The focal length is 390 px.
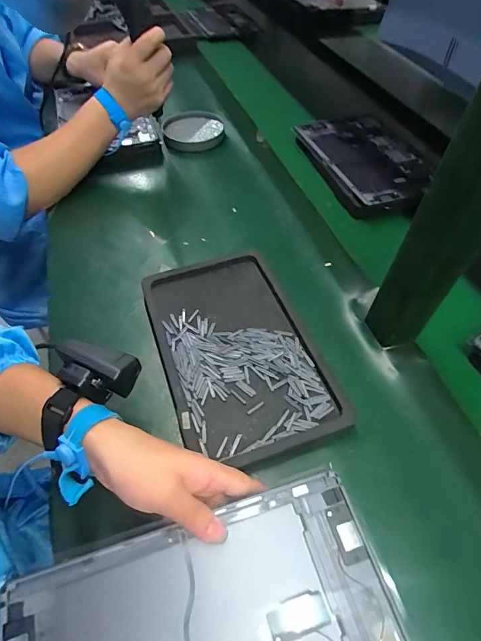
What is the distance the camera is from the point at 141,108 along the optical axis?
56.4 cm

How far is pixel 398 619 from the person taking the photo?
27.6cm

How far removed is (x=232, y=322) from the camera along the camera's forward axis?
44.2cm

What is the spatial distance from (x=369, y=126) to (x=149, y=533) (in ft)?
2.439

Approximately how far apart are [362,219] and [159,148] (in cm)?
36.1

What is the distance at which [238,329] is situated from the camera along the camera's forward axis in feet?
1.424

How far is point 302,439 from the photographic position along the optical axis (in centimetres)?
36.0

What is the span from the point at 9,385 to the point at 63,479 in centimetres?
10.2

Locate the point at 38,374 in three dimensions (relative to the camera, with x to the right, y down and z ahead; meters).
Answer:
(-0.177, 0.046, 0.336)

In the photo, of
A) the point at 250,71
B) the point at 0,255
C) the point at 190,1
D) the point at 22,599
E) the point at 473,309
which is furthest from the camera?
the point at 190,1

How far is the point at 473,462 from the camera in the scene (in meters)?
0.368

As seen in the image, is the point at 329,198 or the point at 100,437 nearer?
the point at 100,437

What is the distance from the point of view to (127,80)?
0.535 metres

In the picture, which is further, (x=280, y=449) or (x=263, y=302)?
(x=263, y=302)

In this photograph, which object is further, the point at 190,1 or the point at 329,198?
the point at 190,1

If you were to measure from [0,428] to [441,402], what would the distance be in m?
0.415

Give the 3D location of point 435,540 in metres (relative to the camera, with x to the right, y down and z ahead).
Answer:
(0.160, 0.180, 0.336)

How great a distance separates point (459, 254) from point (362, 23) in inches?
43.18

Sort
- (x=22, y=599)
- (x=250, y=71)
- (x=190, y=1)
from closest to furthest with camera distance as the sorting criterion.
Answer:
(x=22, y=599), (x=250, y=71), (x=190, y=1)

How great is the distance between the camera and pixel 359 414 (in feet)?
1.298

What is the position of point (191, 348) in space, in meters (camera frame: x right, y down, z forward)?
(-0.053, 0.030, 0.417)

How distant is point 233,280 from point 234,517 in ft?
0.874

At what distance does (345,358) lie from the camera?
16.83 inches
